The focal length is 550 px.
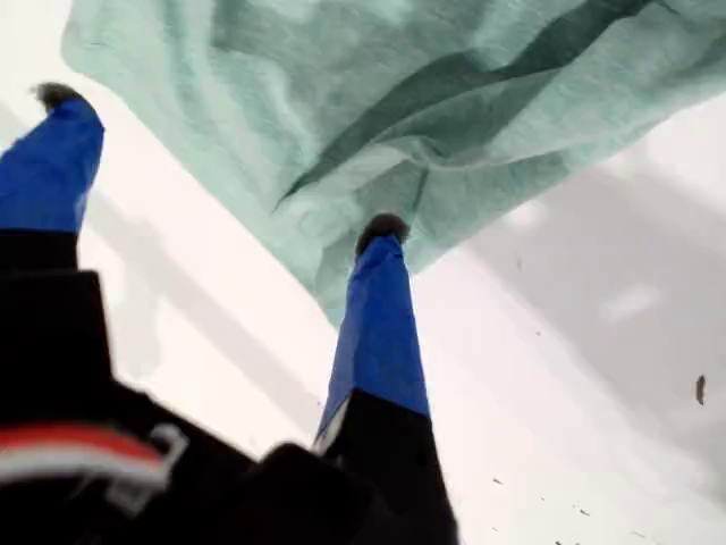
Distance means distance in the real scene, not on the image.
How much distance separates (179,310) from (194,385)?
0.058m

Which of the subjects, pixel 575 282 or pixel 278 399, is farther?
pixel 278 399

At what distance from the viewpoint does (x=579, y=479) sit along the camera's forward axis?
0.236 metres

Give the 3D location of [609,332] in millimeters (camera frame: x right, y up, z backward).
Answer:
(86, -20, -193)

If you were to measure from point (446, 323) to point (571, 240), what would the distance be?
0.203 feet

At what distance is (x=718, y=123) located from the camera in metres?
0.147

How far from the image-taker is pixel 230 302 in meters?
0.277

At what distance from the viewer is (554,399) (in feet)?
0.722

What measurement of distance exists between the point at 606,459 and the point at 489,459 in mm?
51

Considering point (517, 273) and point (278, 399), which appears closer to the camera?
point (517, 273)

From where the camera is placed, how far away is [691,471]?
0.684 ft

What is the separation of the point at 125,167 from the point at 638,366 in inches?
9.05

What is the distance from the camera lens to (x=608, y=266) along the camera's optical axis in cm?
18.1

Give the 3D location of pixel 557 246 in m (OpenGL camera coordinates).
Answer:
(0.065, 0.009, -0.185)

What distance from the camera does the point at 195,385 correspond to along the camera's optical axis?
33.3 cm

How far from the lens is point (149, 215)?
269 millimetres

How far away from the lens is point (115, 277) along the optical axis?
311mm

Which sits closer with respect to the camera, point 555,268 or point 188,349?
point 555,268

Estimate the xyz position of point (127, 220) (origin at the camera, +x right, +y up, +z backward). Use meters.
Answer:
(-0.116, 0.026, -0.279)

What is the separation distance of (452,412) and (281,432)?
4.49 inches

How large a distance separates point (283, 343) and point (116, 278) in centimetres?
10.8
